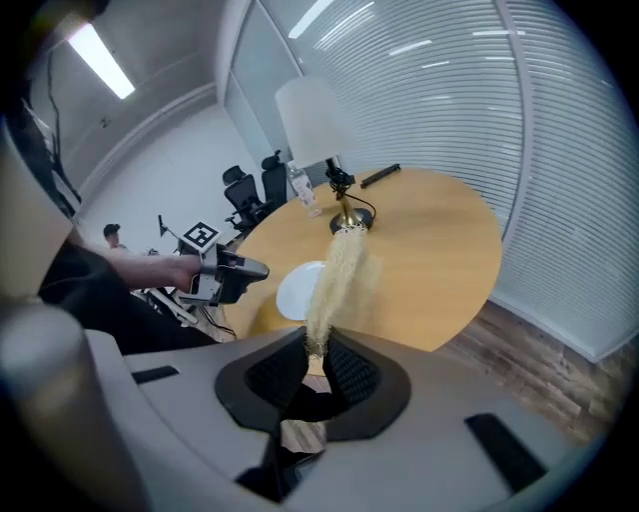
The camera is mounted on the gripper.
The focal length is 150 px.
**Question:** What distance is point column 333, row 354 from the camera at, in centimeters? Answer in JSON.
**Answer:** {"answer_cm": 8.5}

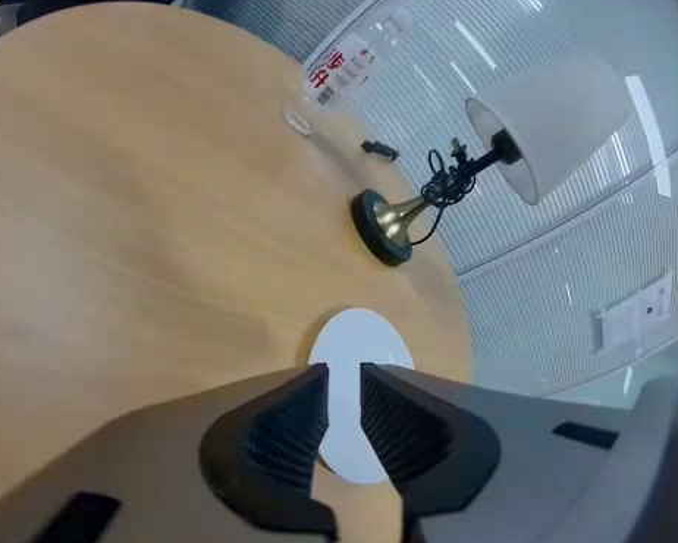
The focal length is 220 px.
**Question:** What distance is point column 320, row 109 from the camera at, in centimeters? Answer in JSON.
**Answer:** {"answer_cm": 28.3}

